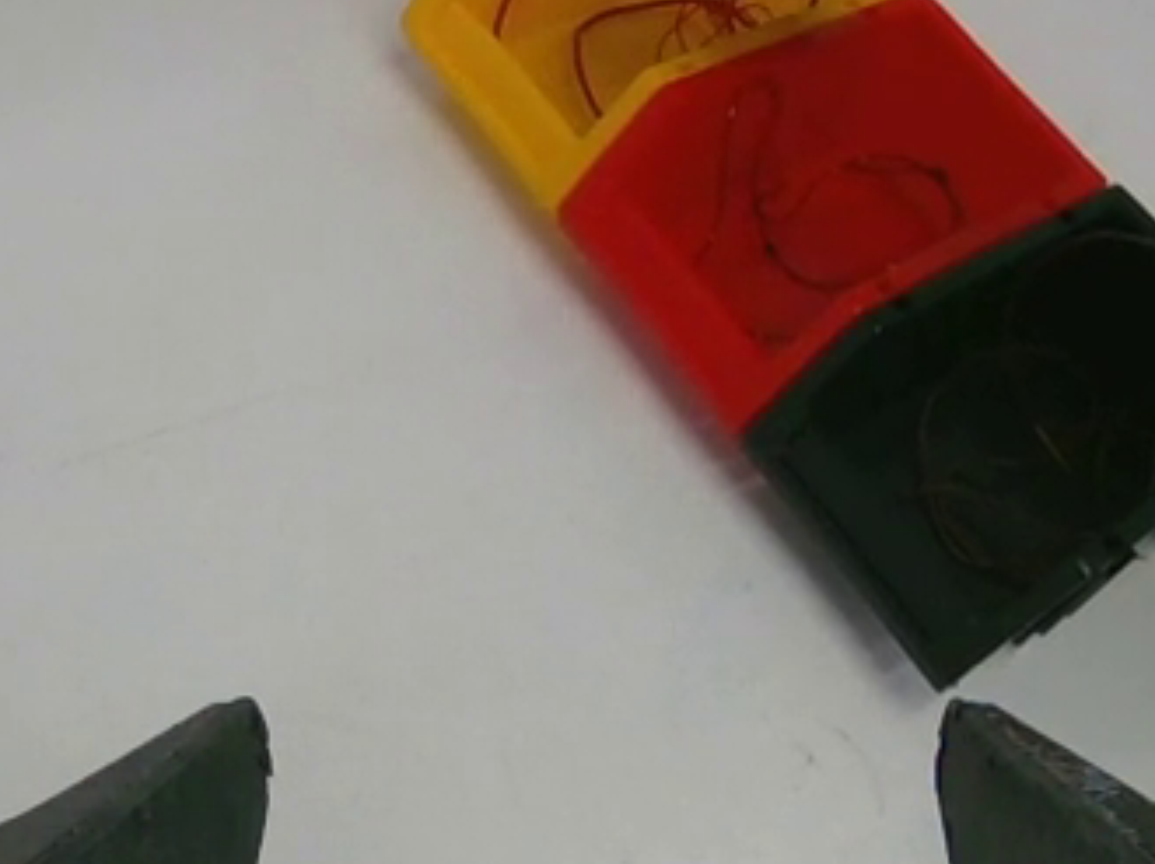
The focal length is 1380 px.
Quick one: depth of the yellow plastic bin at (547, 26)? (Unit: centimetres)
61.2

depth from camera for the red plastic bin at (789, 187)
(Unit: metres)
0.596

